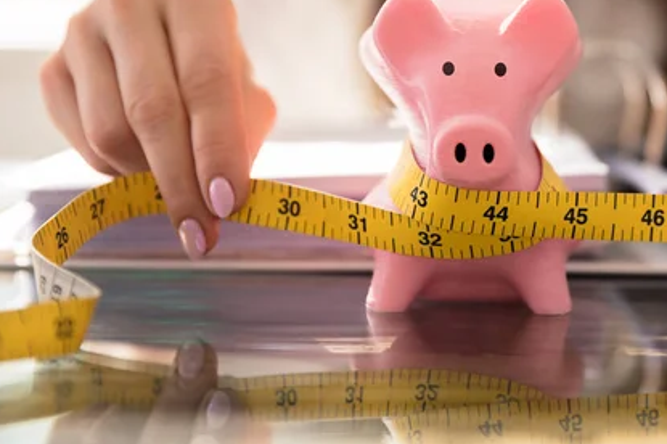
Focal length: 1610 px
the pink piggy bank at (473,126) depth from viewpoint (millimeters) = 503
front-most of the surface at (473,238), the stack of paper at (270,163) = surface at (473,238)
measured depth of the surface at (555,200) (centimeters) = 53.2
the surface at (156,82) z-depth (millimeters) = 540
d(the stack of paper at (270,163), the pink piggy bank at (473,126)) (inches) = 6.5
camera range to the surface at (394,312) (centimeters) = 53.8
